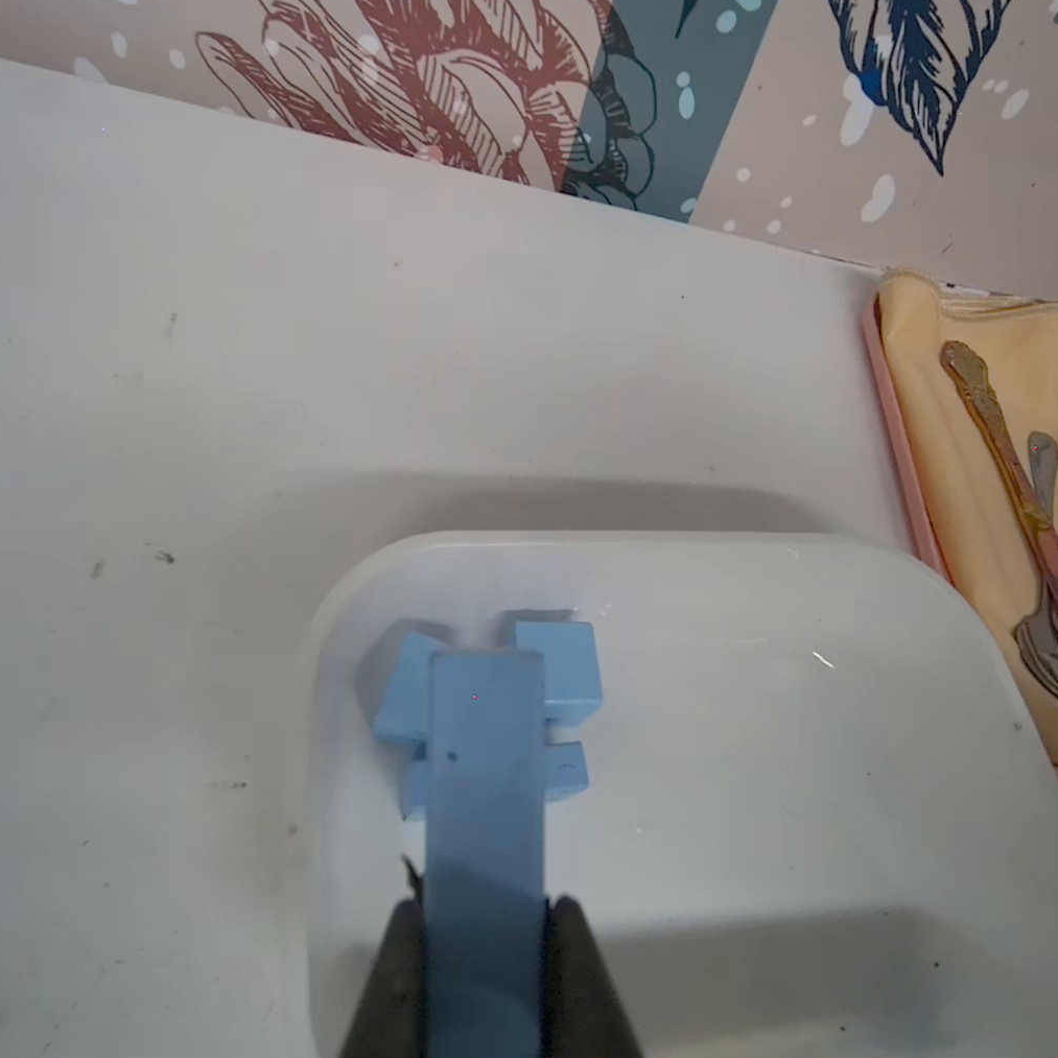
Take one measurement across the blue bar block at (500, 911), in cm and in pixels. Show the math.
Actual size ≈ 1.4 cm
Opposite edges: (425, 911), (545, 912)
Size in pixels = √((545 − 425)² + (912 − 911)²) = 120 px
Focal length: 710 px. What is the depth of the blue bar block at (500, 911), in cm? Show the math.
Depth = focal length × actual size ÷ size in pixels = 710 × 1.4 ÷ 120 = 8.3 cm
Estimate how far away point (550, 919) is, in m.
0.08
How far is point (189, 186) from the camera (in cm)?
36.4
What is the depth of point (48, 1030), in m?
0.20
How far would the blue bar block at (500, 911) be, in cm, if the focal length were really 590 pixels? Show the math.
Depth = focal length × actual size ÷ size in pixels = 590 × 1.4 ÷ 120 = 6.9 cm
